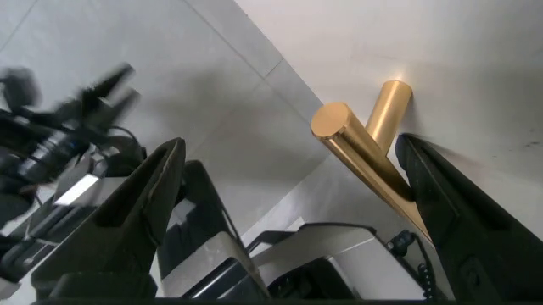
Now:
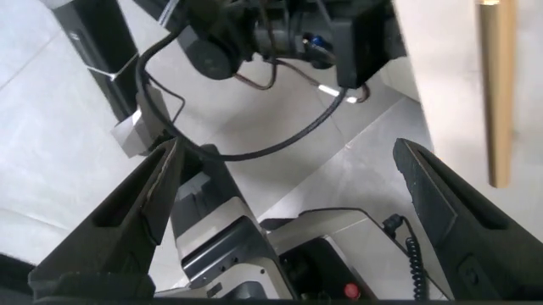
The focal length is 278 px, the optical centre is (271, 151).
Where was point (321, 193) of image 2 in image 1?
[329, 197]
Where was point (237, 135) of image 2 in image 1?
[231, 144]
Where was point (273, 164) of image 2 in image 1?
[276, 168]
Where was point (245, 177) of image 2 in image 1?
[247, 182]
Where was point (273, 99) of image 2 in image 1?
[268, 104]
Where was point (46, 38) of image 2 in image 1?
out of view
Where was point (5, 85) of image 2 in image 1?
out of view
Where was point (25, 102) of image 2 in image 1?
out of view
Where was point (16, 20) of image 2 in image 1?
out of view
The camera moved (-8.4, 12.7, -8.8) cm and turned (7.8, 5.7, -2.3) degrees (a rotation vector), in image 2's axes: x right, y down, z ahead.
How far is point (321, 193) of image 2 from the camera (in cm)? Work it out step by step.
In image 1: (329, 197)
Lens distortion: small
Corrected for the turn = (329, 197) rotated by (-7.8, -5.7, 2.3) degrees = (299, 238)
Disparity in y = 238 - 193 = 45 px
Pixels from centre = 238 - 151 = 87 px
Depth = (focal length * move down - pixels from centre * move ahead) / disparity = (278 * 12.7 - 87 * (-8.8)) / 45 = (3530.6 - (-765.6)) / 45 = 4296.2 / 45 = 95.5 cm
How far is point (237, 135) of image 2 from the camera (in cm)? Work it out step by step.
In image 1: (231, 144)
Lens distortion: small
Corrected for the turn = (231, 144) rotated by (-7.8, -5.7, 2.3) degrees = (201, 180)
Disparity in y = 180 - 135 = 45 px
Pixels from centre = 180 - 151 = 29 px
Depth = (focal length * move down - pixels from centre * move ahead) / disparity = (278 * 12.7 - 29 * (-8.8)) / 45 = (3530.6 - (-255.2)) / 45 = 3785.8 / 45 = 84.1 cm
